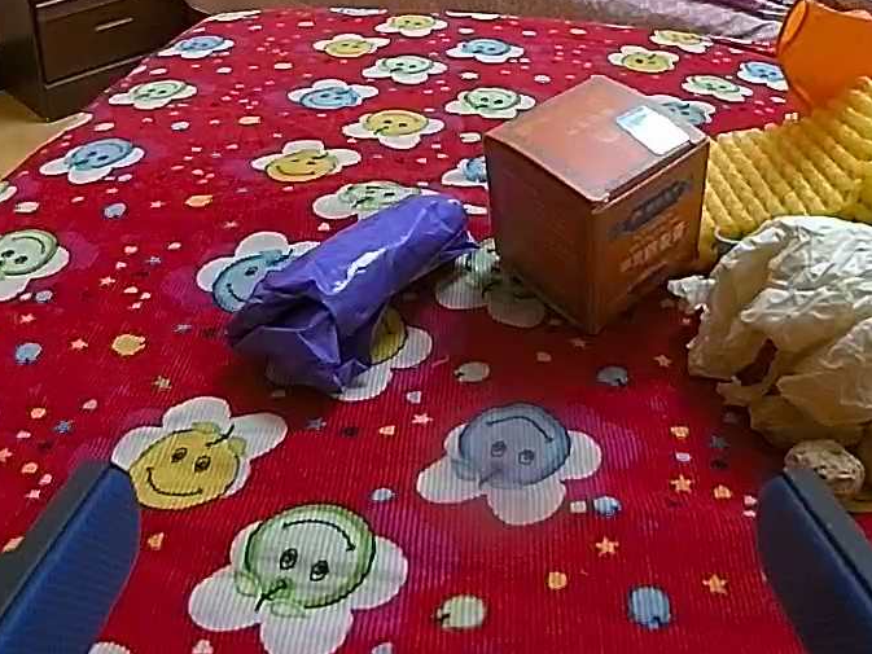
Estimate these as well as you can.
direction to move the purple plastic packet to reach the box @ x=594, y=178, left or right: right
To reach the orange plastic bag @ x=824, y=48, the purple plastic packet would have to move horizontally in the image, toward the right.
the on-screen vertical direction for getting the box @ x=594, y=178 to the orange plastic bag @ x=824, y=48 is up
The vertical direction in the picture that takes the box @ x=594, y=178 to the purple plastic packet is down.
